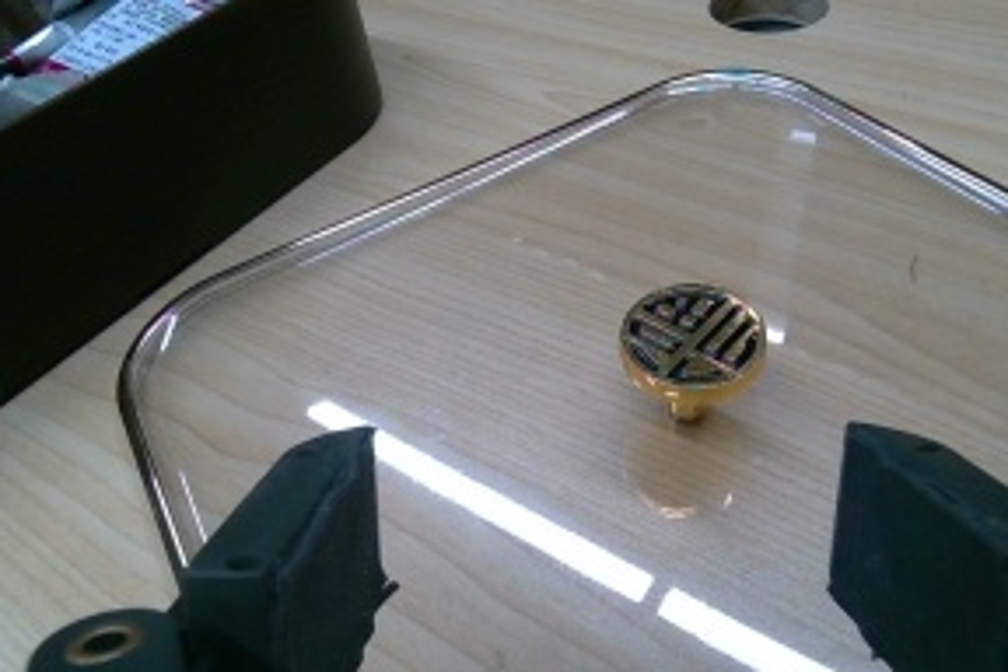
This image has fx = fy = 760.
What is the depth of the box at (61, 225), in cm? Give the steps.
Actual size ~ 6.0 cm
Endpoints: (8, 127), (112, 317)
Apparent size = sqrt((112 - 8)**2 + (317 - 127)**2) = 217 px
Depth = focal length * actual size / apparent size = 760 * 6.0 / 217 = 21.0 cm
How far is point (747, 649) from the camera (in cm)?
15.5
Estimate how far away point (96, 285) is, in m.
0.228
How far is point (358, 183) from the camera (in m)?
0.273
